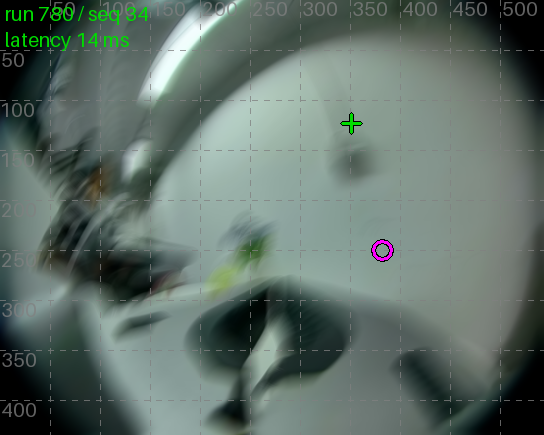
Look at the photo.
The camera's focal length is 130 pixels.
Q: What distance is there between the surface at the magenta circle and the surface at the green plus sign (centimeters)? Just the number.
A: 46.1
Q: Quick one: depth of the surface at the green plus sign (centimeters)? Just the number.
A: 37.3
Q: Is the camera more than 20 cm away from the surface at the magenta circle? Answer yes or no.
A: Yes.
